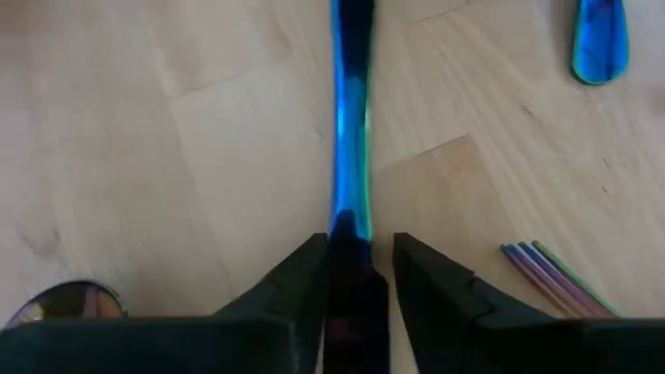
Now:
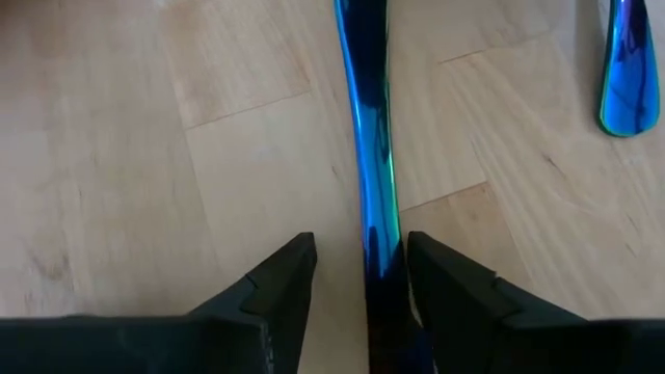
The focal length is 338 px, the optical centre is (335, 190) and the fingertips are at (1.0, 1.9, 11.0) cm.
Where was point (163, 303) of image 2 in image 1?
[160, 275]
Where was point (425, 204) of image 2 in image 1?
[410, 158]
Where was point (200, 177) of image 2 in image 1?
[186, 147]
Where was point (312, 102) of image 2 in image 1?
[293, 65]
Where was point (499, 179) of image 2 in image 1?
[480, 131]
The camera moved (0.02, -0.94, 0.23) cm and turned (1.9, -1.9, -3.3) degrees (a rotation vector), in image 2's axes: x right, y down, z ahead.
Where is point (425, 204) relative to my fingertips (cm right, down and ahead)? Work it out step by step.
Match in image 1: (410, 158)
Lens distortion: small
With the camera's turn undone = (410, 158) rotated by (-1.9, 1.9, 3.3) degrees = (423, 174)
Shift in y = 174 - 204 = -30 px
Pixels from centre = 174 - 190 = -16 px
Depth = (focal length · move down - pixels from centre · move ahead) / shift = (338 · (-0.94) - (-16) · 0.23) / (-30) = (-317.72 - (-3.68)) / (-30) = -314.04 / (-30) = 10.5 cm
Right of the camera = (x - centre x) · depth / focal length = (425 - 335) · 10.5 / 338 = 2.8 cm
Down from the camera = (y - centre y) · depth / focal length = (204 - 190) · 10.5 / 338 = 0.4 cm
From the fingertips = (right, down, depth) - fingertips = (2.8, 0.4, 10.5) - (1.0, 1.9, 11.0) = (1.8, -1.5, -0.5) cm
Is that point where the fingertips would close? maybe
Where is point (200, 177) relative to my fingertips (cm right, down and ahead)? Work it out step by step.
Match in image 1: (186, 147)
Lens distortion: small
With the camera's turn undone = (186, 147) rotated by (-1.9, 1.9, 3.3) degrees = (202, 151)
Shift in y = 151 - 177 = -26 px
Pixels from centre = 151 - 190 = -39 px
Depth = (focal length · move down - pixels from centre · move ahead) / shift = (338 · (-0.94) - (-39) · 0.23) / (-26) = (-317.72 - (-8.97)) / (-26) = -308.75 / (-26) = 11.9 cm
Right of the camera = (x - centre x) · depth / focal length = (200 - 335) · 11.9 / 338 = -4.8 cm
Down from the camera = (y - centre y) · depth / focal length = (177 - 190) · 11.9 / 338 = -0.5 cm
From the fingertips = (right, down, depth) - fingertips = (-4.8, -0.5, 11.9) - (1.0, 1.9, 11.0) = (-5.8, -2.4, 0.9) cm
Is that point where the fingertips would close? no
